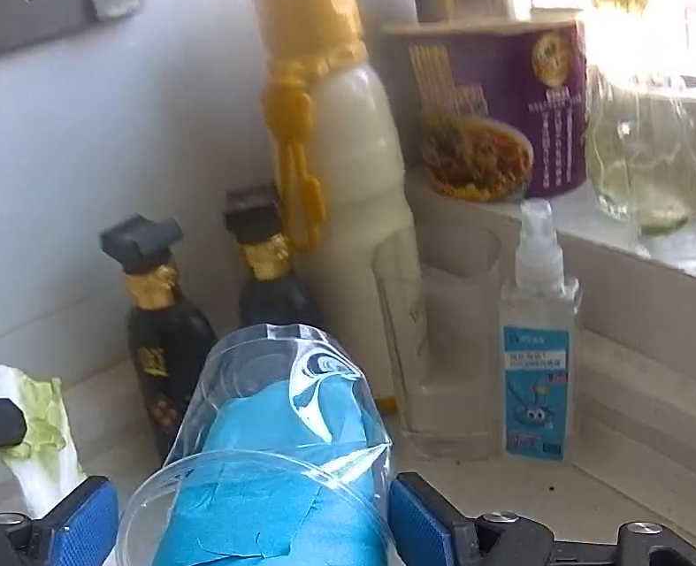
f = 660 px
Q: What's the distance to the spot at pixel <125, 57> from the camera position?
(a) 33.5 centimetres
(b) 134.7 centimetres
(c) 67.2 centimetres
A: (a) 33.5 centimetres
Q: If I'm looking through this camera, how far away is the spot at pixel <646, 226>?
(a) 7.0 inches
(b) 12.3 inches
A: (b) 12.3 inches
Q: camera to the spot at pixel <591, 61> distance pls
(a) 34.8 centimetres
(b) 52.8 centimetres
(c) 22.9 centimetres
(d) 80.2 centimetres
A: (a) 34.8 centimetres
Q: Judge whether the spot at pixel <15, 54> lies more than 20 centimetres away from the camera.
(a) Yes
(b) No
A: (a) Yes
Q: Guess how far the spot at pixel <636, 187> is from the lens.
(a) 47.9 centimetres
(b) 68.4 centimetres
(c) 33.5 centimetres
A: (c) 33.5 centimetres
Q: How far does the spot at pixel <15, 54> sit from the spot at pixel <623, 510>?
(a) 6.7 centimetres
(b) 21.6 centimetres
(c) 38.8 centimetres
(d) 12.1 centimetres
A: (c) 38.8 centimetres
